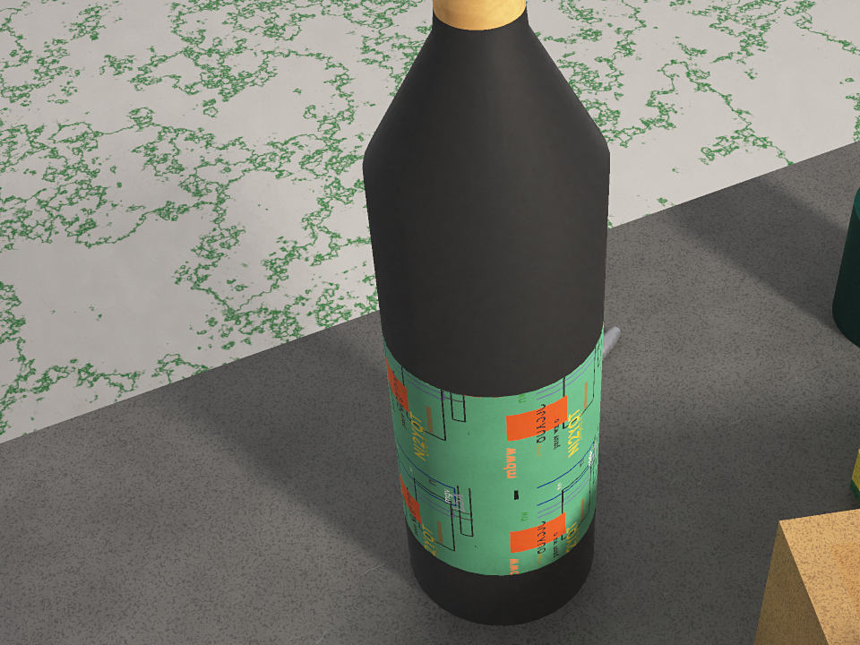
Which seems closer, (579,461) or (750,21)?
(579,461)

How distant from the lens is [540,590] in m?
0.592

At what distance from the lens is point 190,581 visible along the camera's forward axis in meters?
0.634

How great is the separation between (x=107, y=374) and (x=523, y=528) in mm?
1334

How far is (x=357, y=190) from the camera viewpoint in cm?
205.1

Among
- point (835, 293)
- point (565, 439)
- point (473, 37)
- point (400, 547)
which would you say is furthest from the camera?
point (835, 293)

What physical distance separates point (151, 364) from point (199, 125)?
0.540 meters

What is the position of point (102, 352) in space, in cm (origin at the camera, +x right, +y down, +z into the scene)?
(-45.0, 4.1, 183.4)

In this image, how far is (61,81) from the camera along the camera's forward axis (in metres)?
2.312

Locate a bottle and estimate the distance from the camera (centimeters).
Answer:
(492, 313), 46.7 centimeters

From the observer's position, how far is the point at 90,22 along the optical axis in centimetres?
244.4

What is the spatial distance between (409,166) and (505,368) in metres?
0.087

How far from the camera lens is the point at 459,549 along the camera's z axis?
1.876 ft

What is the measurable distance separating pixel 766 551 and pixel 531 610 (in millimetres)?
117

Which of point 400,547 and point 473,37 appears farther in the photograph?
point 400,547

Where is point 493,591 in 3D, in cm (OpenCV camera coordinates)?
(2.8, 11.8, 58.8)

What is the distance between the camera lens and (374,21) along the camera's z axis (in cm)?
239.0

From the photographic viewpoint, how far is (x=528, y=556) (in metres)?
0.571
